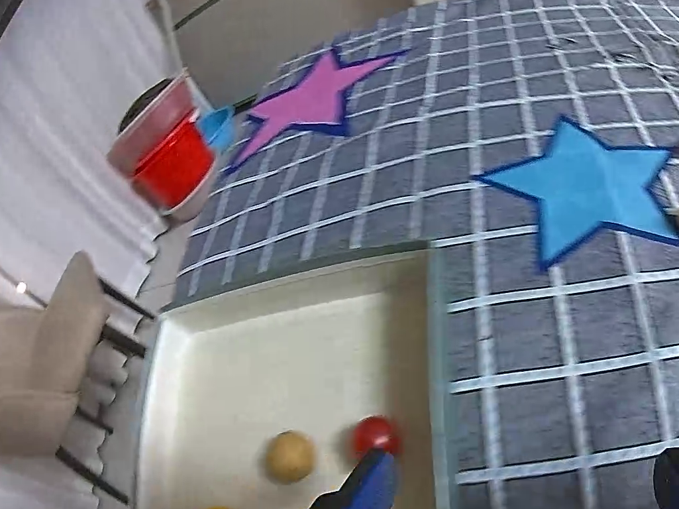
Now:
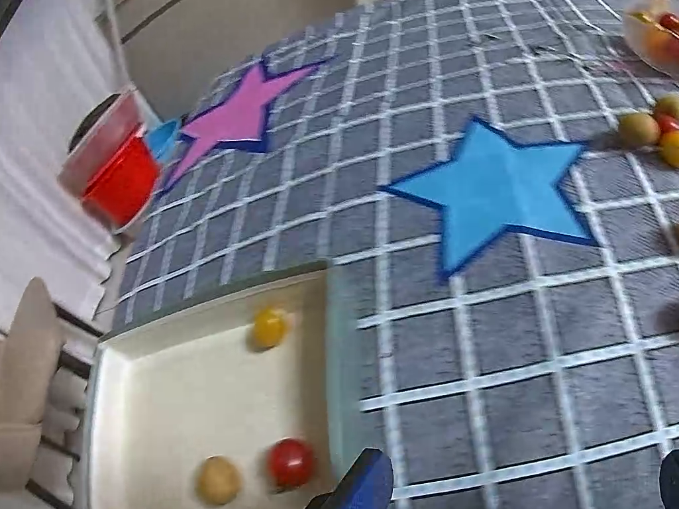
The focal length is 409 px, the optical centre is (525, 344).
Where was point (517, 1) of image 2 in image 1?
[591, 7]
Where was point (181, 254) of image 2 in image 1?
[254, 229]
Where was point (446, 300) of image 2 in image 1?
[546, 288]
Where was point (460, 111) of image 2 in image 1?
[548, 109]
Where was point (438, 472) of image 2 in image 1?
[535, 455]
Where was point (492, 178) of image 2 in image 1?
[585, 176]
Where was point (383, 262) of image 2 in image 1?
[480, 248]
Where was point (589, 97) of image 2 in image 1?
[671, 105]
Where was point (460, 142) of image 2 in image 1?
[551, 139]
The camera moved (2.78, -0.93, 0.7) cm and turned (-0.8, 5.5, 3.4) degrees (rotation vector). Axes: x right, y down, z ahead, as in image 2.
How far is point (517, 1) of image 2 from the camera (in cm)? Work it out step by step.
In image 1: (591, 7)
Lens distortion: too large to triangulate
Depth by eye: about 34.0 cm
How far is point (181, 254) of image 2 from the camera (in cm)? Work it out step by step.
In image 1: (254, 229)
Lens distortion: too large to triangulate
Depth by eye: about 22.4 cm
